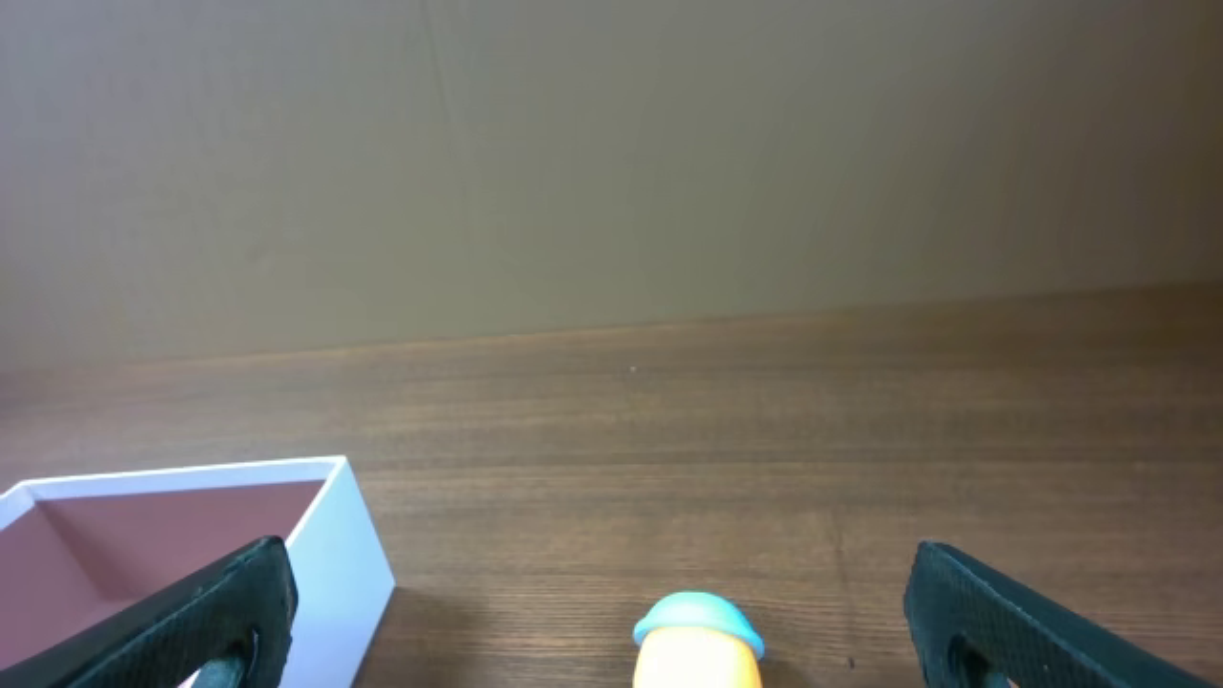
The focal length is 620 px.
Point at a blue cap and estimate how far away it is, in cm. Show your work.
Pixel: (685, 610)
Edge pixels: (646, 615), (751, 627)
Span in pixels = √((751 − 646)² + (627 − 615)²) = 106 px
Physical span ≈ 4.3 cm
Depth = focal length × physical span / span in pixels = 620 × 4.3 / 106 = 25.2 cm
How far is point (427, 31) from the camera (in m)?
0.527
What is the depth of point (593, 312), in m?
0.636
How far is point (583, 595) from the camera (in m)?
0.331
